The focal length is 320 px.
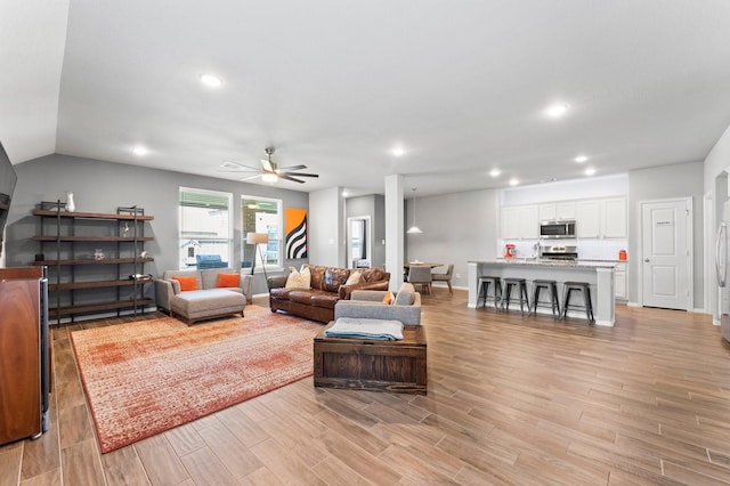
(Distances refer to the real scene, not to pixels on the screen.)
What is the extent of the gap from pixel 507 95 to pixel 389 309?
8.09 ft

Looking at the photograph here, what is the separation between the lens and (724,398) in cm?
259

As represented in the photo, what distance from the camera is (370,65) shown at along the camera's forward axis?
268 centimetres

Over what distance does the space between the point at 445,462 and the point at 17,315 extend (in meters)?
2.86

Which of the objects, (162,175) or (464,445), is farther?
(162,175)

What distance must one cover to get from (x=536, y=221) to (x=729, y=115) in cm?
431

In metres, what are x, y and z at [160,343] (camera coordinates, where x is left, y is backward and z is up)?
(2.59, -4.05, -1.28)

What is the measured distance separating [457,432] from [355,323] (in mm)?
1313

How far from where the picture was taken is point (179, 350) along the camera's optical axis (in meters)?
3.79

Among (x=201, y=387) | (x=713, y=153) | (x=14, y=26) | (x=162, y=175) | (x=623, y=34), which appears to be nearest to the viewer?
(x=14, y=26)

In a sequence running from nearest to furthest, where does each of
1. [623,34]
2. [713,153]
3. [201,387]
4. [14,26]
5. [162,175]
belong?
1. [14,26]
2. [623,34]
3. [201,387]
4. [713,153]
5. [162,175]

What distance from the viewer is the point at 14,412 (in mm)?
2037

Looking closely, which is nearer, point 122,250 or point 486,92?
point 486,92

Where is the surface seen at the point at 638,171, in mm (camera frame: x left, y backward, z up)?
(-5390, -6316, 1407)

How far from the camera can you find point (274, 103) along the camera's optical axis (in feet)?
11.1

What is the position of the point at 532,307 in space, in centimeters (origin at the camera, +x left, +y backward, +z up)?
(-303, -580, -117)

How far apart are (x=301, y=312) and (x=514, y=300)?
4015mm

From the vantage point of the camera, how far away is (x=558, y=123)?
156 inches

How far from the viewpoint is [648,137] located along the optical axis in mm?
4477

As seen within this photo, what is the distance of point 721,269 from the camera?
409 centimetres

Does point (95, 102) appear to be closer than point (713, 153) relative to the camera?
Yes

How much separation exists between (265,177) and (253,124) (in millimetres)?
1004

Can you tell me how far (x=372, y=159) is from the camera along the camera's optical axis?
558 cm
